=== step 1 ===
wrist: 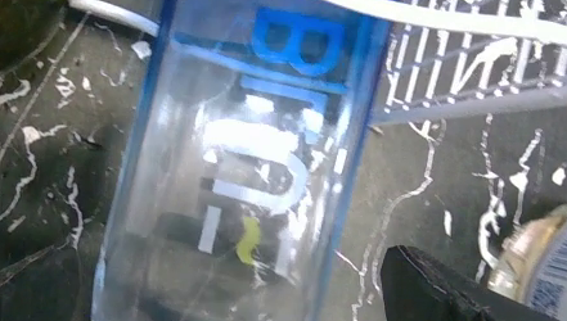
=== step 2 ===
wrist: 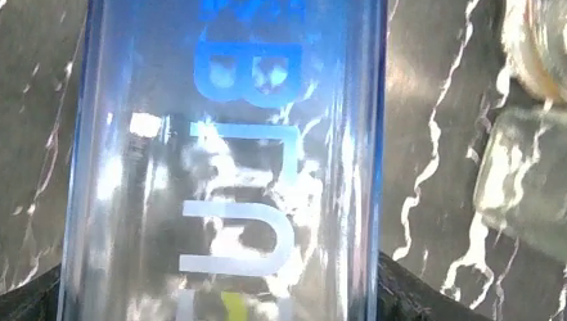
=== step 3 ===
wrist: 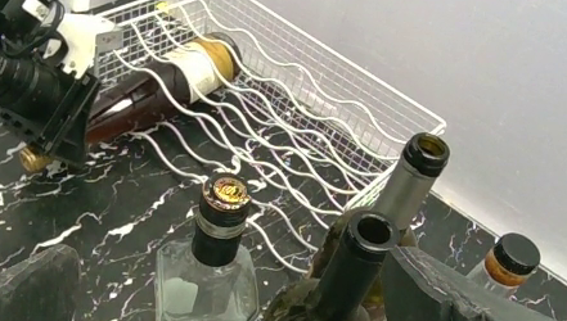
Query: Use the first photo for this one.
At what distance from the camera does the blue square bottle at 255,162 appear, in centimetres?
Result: Around 14.1 cm.
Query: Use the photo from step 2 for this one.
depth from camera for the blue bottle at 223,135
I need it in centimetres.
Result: Approximately 10.3 cm.
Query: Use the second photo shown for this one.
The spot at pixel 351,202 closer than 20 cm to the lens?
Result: yes
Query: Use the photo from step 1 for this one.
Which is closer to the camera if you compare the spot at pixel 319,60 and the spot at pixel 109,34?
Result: I'd say the spot at pixel 319,60.
